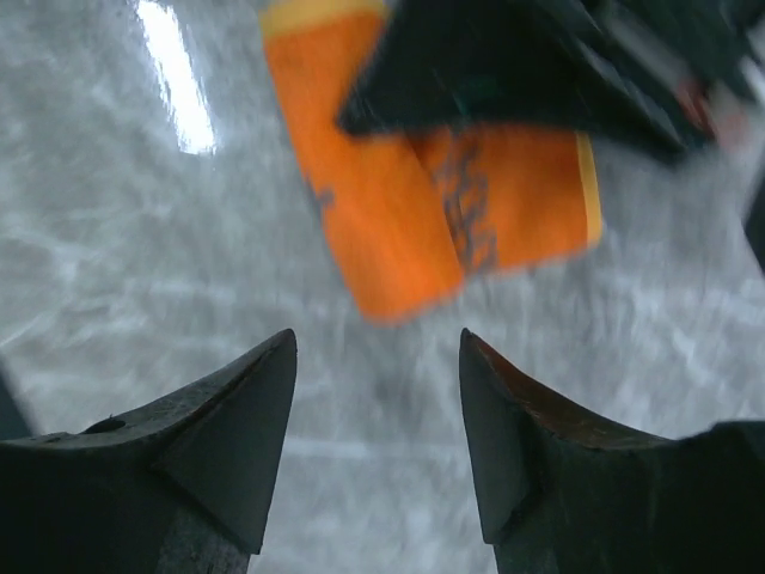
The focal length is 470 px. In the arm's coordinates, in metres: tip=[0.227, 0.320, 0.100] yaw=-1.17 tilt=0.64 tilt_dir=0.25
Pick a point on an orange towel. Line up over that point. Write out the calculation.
Orange towel: pixel (423, 212)
Spot straight below the gripper: (368, 302)
Offset right in the picture ≈ 0.023 m
Offset up in the picture ≈ 0.036 m
Picture right, in the arm's axes = (cos(yaw), sin(yaw)) = (cos(-1.17), sin(-1.17)) = (0.390, -0.921)
Picture up, in the arm's axes = (-sin(yaw), cos(yaw)) = (0.921, 0.390)
Move = offset right * picture right + offset up * picture up = 0.023 * (0.390, -0.921) + 0.036 * (0.921, 0.390) = (0.042, -0.007) m
Target = tip + move = (0.227, 0.320) + (0.042, -0.007) = (0.269, 0.313) m
Length of the move = sqrt(0.042^2 + (-0.007)^2) = 0.043 m
Lined up already (within 0.02 m)? 0.043 >= 0.02, so no
